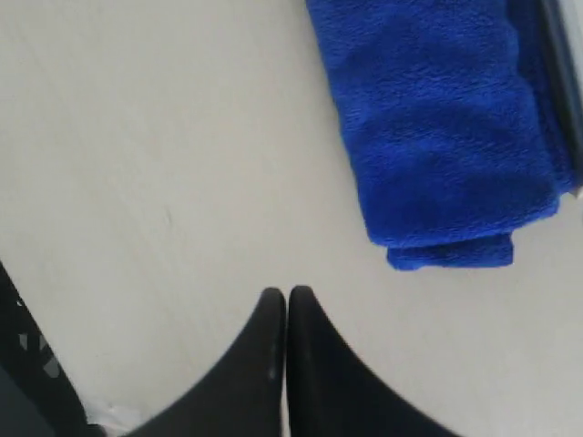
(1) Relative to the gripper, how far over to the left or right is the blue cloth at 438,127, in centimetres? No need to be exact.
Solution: 5 to the right
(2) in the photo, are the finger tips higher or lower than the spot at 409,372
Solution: higher
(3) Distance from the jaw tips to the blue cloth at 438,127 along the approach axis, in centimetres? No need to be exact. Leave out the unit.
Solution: 6
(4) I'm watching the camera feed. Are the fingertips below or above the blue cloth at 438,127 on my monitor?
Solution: below
